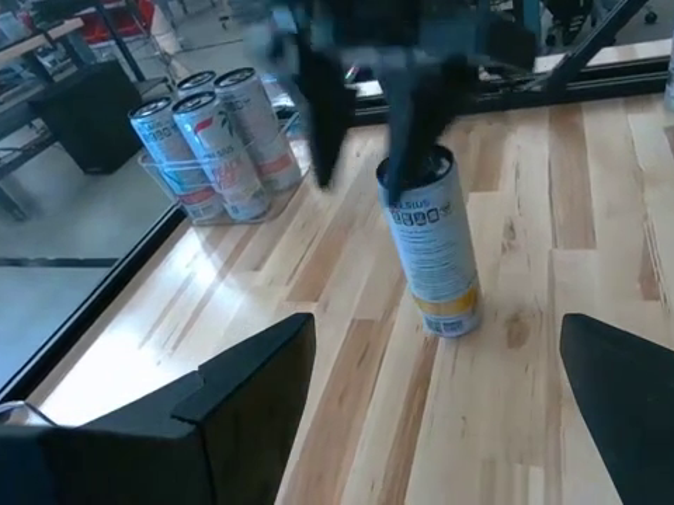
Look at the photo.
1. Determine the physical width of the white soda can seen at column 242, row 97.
5 cm
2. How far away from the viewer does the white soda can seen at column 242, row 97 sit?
55 cm
